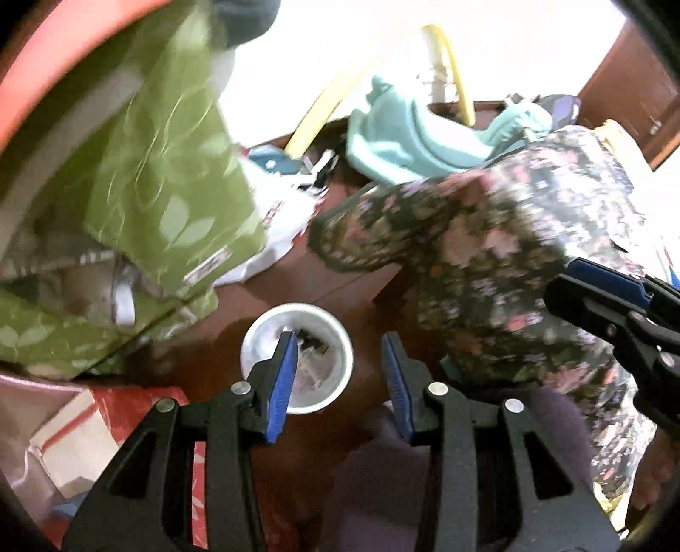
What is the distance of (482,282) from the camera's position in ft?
0.87

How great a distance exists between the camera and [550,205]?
21.0 centimetres

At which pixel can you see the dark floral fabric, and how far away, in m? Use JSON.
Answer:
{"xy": [489, 263], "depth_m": 0.246}

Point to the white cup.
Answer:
(298, 359)

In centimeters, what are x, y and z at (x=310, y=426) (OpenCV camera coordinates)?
(-7.1, 36.7, 54.4)

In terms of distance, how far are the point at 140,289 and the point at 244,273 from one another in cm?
36.4

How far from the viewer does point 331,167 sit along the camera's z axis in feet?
2.52

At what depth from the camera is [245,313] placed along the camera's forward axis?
2.012ft

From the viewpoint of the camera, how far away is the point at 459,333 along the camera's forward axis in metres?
0.32

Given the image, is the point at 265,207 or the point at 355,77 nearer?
the point at 265,207

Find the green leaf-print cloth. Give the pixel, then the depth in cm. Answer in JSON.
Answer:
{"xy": [170, 170], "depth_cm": 14.3}

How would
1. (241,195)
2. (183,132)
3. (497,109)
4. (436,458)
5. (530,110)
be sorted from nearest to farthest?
(436,458)
(183,132)
(241,195)
(530,110)
(497,109)

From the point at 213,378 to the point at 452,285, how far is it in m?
0.56

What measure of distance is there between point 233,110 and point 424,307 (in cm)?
64.8

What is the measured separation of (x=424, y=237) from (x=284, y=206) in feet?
1.07

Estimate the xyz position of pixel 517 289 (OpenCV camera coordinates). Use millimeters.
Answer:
(194, 18, 238)

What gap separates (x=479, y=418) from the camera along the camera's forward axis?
64mm

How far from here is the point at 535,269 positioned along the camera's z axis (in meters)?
0.21

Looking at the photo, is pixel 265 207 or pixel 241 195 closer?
pixel 241 195

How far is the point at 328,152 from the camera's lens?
0.78 meters
